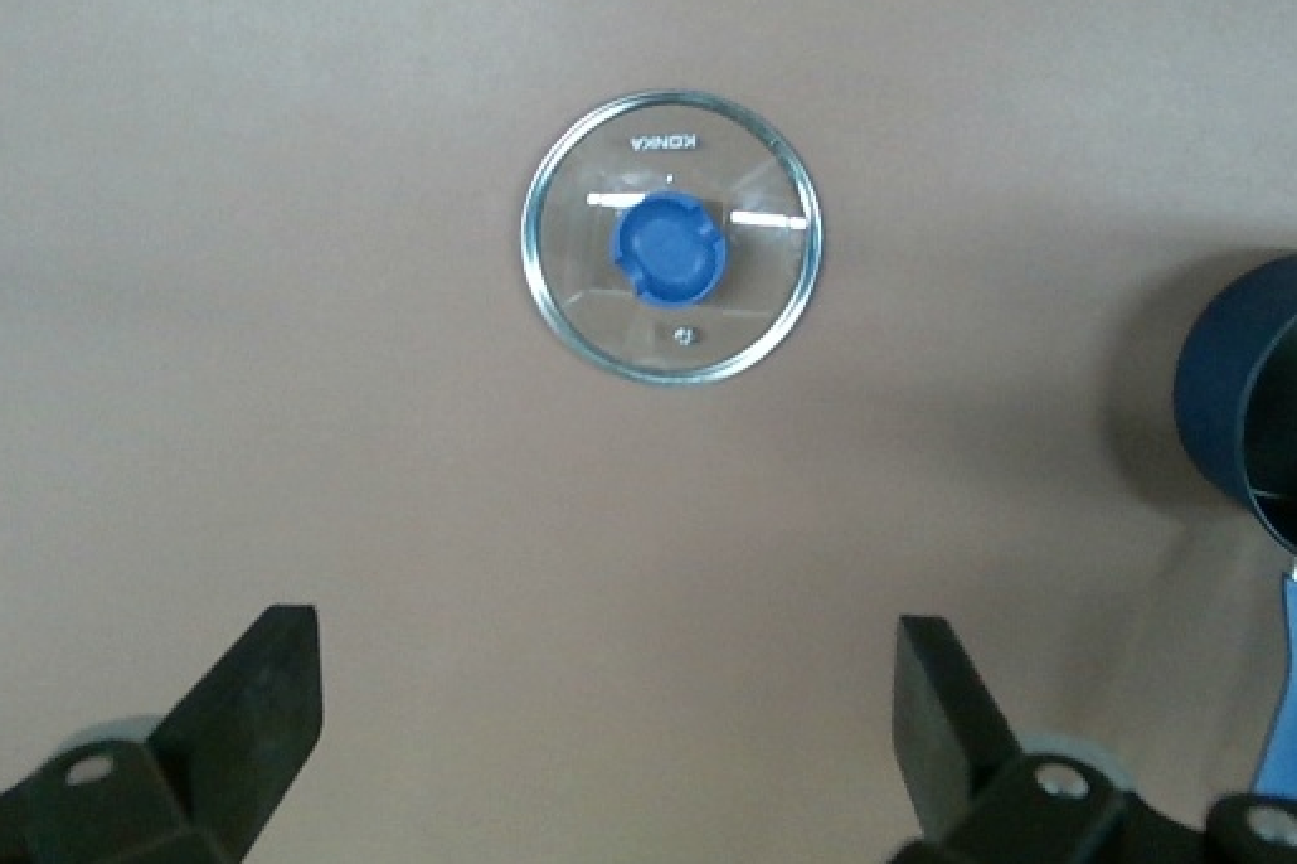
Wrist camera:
Determine the physical width of the blue knob. Report lengths in mm.

around 54 mm

